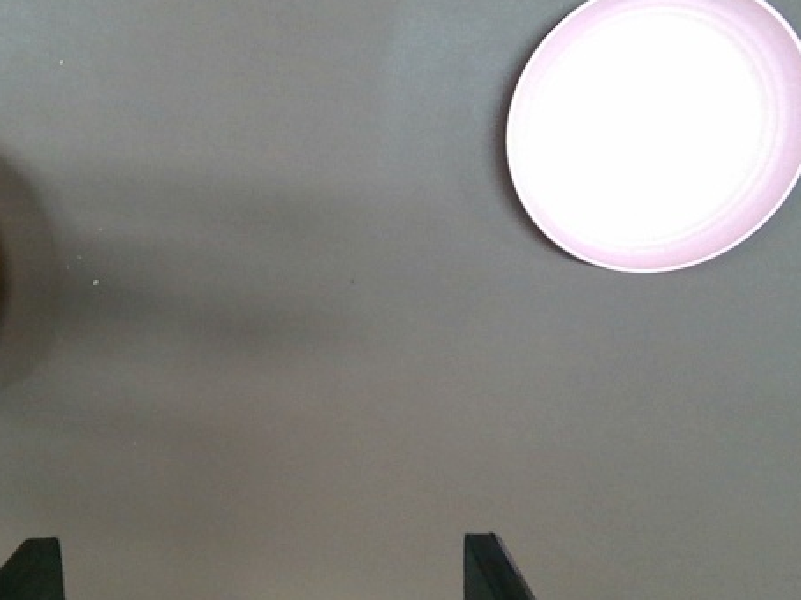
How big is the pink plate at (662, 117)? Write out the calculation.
Real size ≈ 19.9 cm
Edge pixels: (561, 22), (761, 223)
Size in pixels = √((761 − 561)² + (223 − 22)²) = 284 px
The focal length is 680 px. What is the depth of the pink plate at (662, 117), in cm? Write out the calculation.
Depth = focal length × real size / size in pixels = 680 × 19.9 / 284 = 47.6 cm
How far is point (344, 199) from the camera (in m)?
0.531
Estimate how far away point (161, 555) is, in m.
0.639
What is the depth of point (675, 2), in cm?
45.4
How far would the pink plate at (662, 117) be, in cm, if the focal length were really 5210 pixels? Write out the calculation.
Depth = focal length × real size / size in pixels = 5210 × 19.9 / 284 = 365.1 cm
